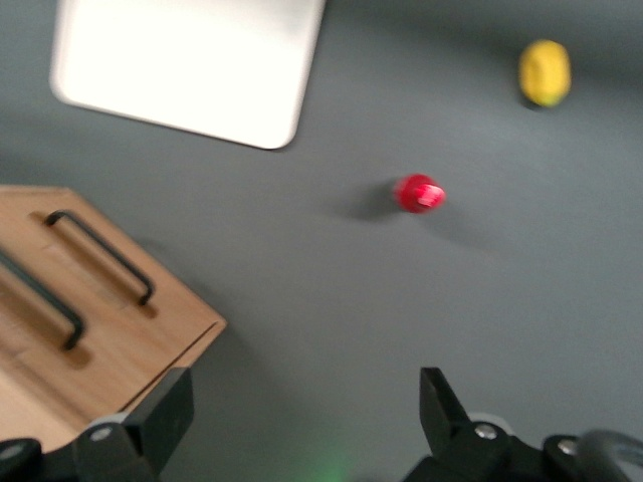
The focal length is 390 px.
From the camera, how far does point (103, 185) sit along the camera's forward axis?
617 millimetres

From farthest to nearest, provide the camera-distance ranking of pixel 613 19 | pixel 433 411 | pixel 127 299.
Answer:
pixel 613 19
pixel 127 299
pixel 433 411

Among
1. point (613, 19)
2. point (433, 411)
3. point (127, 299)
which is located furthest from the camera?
point (613, 19)

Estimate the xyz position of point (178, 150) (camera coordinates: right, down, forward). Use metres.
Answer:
(-0.232, -0.144, 0.607)

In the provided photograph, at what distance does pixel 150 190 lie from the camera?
2.023 ft

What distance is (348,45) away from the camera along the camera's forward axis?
580 millimetres

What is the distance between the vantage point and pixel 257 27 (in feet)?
1.90

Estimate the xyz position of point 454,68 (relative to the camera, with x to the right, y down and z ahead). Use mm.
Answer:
(194, -261, 581)

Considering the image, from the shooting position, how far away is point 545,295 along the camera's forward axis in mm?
624

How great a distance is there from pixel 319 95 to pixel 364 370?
1.471 feet

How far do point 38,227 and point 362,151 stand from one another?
45.3 centimetres

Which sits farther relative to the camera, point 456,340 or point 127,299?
point 456,340

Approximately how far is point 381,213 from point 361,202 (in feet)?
0.12

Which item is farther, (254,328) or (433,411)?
(254,328)

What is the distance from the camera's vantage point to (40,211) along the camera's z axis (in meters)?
0.52

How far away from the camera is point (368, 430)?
66.3cm

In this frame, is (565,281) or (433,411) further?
(565,281)

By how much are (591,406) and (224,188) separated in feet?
2.33

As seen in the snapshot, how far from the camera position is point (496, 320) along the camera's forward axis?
631 millimetres

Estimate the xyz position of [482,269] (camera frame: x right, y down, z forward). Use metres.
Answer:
(0.252, 0.045, 0.620)

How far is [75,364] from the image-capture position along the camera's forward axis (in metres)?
0.36

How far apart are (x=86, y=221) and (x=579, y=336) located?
0.80 metres

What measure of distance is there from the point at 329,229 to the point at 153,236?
0.937ft
